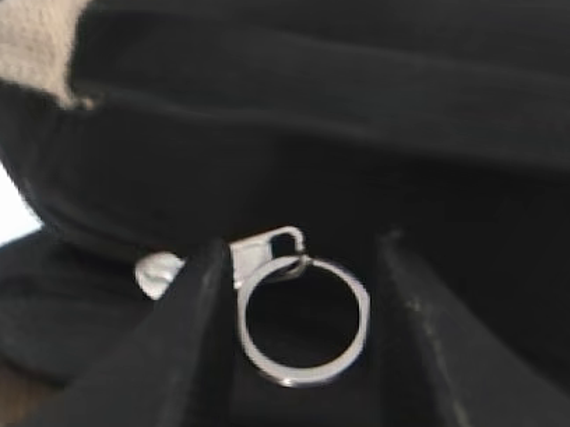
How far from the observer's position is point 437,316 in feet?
0.302

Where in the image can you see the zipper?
(261, 258)

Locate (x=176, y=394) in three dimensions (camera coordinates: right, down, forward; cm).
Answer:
(-1.2, 1.9, 7.7)

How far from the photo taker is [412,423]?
0.301 feet

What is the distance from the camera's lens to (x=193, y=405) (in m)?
0.079

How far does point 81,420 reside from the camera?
0.236 feet

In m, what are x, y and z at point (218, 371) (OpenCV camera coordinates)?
(-0.009, 0.022, 0.100)

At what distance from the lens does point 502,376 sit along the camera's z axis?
0.079m

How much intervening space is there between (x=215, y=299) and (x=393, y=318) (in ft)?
0.084

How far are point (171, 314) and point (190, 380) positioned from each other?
1.5 centimetres

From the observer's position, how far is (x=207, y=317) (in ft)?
0.303

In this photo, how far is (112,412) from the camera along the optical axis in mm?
73

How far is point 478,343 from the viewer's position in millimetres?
86
